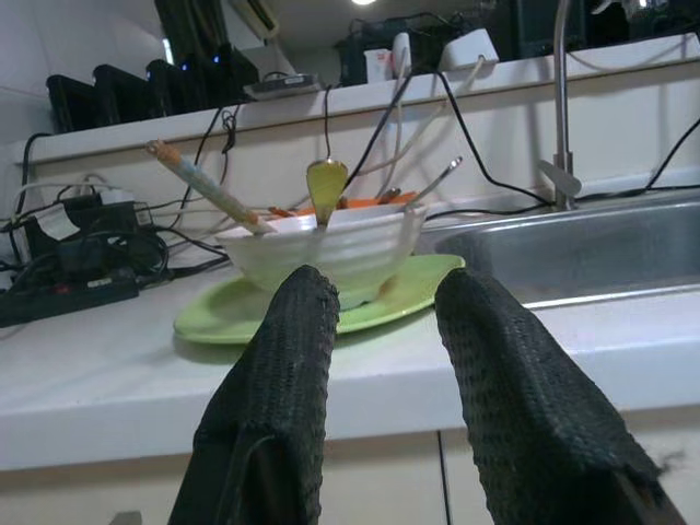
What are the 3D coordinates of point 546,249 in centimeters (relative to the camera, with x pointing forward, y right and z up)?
(64.8, 28.5, 2.3)

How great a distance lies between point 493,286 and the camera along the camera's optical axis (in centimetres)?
8.8

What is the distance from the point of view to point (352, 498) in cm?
25.7

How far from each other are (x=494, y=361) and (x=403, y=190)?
70.3 centimetres

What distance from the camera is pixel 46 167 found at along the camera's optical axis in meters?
0.777

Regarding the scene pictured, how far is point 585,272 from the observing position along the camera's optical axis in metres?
0.651

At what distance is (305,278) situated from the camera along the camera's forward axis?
9.5cm

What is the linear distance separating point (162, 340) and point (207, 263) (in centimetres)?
30.3

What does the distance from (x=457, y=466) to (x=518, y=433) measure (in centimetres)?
21.1

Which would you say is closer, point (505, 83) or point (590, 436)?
point (590, 436)

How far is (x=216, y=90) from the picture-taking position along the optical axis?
77.2 centimetres

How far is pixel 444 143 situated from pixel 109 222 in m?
0.552

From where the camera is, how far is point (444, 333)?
0.321ft

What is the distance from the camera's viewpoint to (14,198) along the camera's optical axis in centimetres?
71.4

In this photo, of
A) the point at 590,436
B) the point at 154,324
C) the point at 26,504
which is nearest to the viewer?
the point at 590,436

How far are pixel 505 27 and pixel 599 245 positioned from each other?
44.5 cm

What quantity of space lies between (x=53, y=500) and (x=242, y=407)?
0.917 ft

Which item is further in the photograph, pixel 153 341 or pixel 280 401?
pixel 153 341

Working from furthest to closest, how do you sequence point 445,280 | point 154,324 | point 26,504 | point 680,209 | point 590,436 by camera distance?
point 680,209 → point 154,324 → point 26,504 → point 445,280 → point 590,436

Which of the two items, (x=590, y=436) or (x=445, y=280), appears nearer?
(x=590, y=436)

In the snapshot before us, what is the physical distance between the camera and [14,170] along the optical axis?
2.382 ft

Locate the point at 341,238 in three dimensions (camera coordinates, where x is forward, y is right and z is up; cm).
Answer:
(27.4, -0.8, 1.6)

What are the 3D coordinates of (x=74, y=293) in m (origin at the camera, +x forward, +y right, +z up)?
(0.490, -0.315, -0.032)
